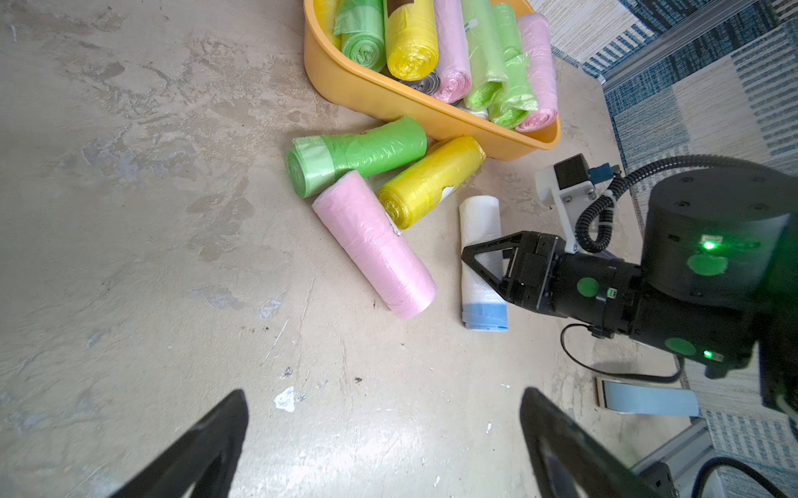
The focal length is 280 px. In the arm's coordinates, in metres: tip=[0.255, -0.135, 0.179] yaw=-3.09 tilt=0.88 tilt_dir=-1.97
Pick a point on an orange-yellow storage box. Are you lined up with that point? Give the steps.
Orange-yellow storage box: at (370, 92)
Going straight down, the gripper lands at: (295, 361)
Offset right in the image ≈ 0.039 m
Offset up in the image ≈ 0.228 m
Image right, in the arm's axes = (cos(yaw), sin(yaw)) = (cos(-3.09), sin(-3.09)) = (-0.999, -0.052)
Image up, in the arm's axes = (-sin(yaw), cos(yaw)) = (0.052, -0.999)
Move = offset right × image right + offset up × image up = 0.039 × (-0.999, -0.052) + 0.228 × (0.052, -0.999) = (-0.027, -0.230) m
New position = tip + move = (0.255, -0.135) + (-0.027, -0.230) = (0.228, -0.365) m
Length of the move = √((-0.027)² + (-0.230)²) = 0.232 m
Lined up (within 0.02 m)? 0.232 ≥ 0.02, so no
